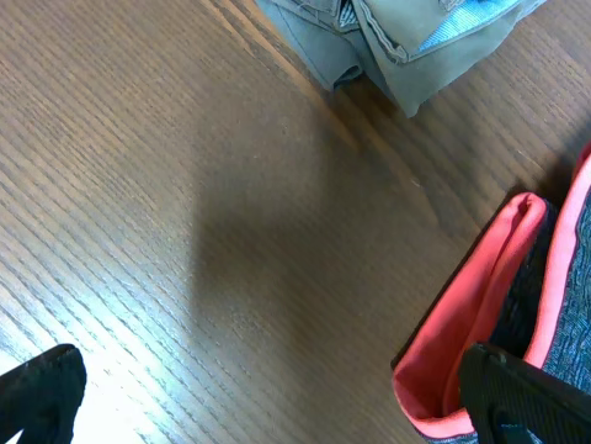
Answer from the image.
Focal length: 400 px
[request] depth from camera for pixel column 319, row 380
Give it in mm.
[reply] 203 mm.
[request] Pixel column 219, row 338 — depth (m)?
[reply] 0.195 m.
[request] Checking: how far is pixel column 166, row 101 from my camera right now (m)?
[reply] 0.201 m.
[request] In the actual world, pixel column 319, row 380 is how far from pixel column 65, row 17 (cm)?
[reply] 22.4 cm.
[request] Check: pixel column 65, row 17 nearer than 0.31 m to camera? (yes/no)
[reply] Yes.
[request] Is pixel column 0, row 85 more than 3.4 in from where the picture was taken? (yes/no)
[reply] Yes.
